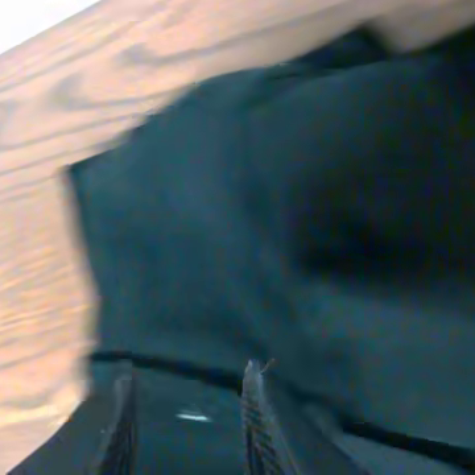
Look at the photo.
### What's the approach-axis offset to the dark garment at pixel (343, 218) from the fingertips? Report lengths in millimetres.
162 millimeters

### Which way must you shift to be aligned with the dark garment: left or right?
Right

